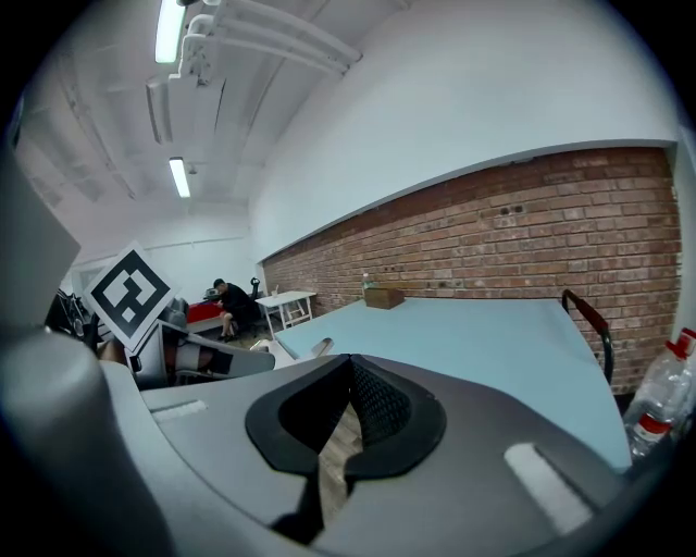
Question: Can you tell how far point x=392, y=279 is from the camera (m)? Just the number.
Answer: 1.16

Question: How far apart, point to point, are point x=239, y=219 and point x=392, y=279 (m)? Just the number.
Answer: 4.18

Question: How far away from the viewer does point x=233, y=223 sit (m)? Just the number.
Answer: 3.47

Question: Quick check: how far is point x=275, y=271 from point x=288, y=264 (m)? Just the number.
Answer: 0.75

